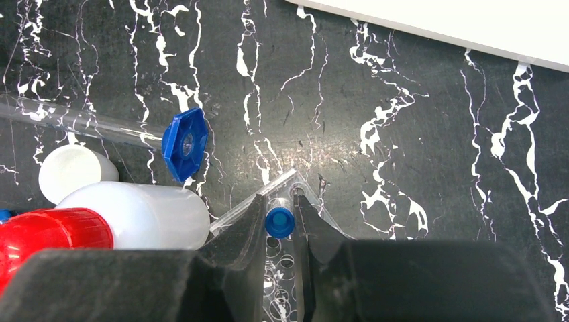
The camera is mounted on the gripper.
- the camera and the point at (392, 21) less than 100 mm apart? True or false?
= false
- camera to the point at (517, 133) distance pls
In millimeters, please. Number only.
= 240
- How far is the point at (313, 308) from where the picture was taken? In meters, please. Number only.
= 0.059
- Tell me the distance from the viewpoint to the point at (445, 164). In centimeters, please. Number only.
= 23.8
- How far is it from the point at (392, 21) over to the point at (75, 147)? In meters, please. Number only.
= 0.268
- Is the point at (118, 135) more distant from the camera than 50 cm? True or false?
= false
